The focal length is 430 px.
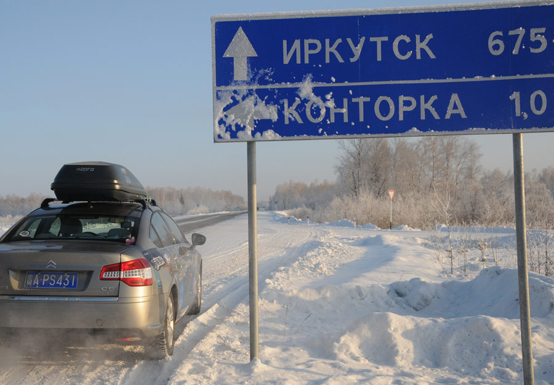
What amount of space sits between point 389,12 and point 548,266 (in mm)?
7095

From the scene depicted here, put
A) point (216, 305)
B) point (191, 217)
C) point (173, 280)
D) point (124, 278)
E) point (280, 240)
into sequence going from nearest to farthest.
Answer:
1. point (124, 278)
2. point (173, 280)
3. point (216, 305)
4. point (280, 240)
5. point (191, 217)

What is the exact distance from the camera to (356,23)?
410 cm

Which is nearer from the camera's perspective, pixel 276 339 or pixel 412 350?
pixel 412 350

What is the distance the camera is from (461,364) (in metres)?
4.31

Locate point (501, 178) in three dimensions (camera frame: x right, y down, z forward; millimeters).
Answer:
(30038, -1890, 56812)

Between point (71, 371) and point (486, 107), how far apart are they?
15.5 ft

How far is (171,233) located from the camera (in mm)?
5879

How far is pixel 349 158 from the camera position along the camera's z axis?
4850 cm

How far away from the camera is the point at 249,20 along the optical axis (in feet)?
13.6

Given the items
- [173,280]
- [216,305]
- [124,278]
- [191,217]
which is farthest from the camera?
[191,217]

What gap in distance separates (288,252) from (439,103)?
11.4 meters

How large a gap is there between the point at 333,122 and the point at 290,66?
698 millimetres

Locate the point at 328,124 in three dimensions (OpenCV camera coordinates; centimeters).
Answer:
(50, -66, 412)

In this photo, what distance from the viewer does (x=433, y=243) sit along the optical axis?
16.3m

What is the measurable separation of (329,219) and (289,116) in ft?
116

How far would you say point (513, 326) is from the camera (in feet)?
14.8

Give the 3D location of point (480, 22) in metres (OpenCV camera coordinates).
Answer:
(1.90, -1.58, 3.97)

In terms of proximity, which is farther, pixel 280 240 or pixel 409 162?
pixel 409 162

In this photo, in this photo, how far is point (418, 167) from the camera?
52562mm

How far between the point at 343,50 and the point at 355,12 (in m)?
0.37

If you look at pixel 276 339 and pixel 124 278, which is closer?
pixel 124 278

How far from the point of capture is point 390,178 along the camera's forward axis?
164 feet
